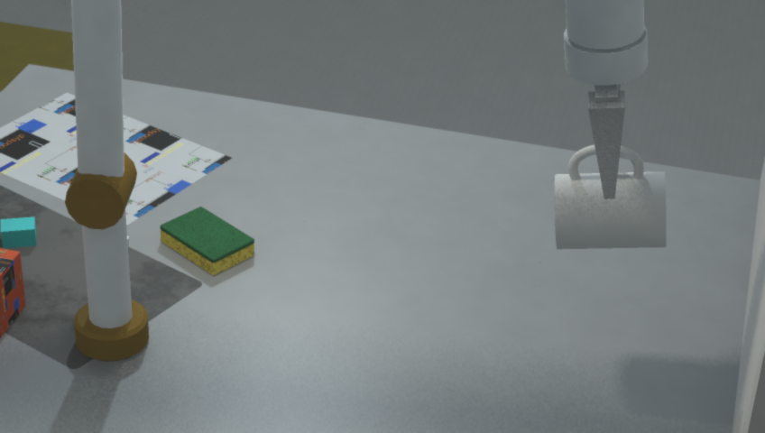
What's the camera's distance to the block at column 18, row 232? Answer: Around 6.1 ft
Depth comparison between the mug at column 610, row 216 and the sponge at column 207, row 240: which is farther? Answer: The sponge
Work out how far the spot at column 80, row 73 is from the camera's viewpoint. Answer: Around 5.0 ft
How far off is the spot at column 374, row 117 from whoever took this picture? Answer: Around 13.5 ft
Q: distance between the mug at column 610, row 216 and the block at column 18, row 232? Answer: Around 2.4 ft
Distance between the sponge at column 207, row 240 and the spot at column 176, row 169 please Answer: Around 0.7 ft
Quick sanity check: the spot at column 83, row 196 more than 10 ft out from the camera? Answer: No
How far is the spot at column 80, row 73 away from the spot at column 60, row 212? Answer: Around 1.5 ft
